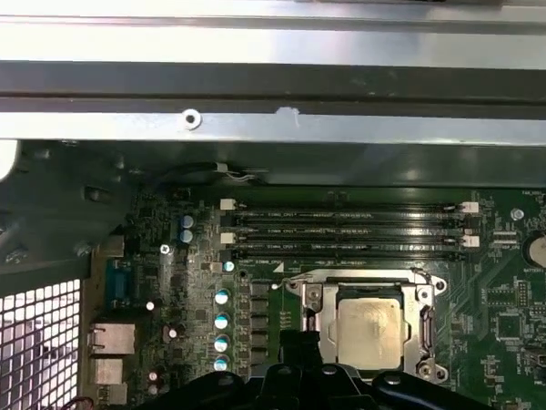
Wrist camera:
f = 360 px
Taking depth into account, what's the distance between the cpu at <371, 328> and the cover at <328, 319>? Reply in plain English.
27 mm or so.
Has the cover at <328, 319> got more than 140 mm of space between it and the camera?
Yes
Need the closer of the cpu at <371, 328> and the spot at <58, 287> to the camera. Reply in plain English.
The spot at <58, 287>.
